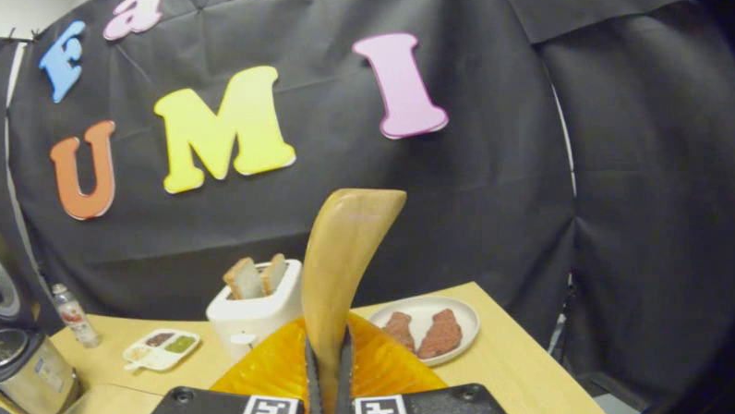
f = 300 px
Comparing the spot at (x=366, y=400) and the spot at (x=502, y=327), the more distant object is the spot at (x=502, y=327).
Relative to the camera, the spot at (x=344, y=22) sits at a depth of 64.3 cm.
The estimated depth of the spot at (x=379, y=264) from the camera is 71.2 cm.
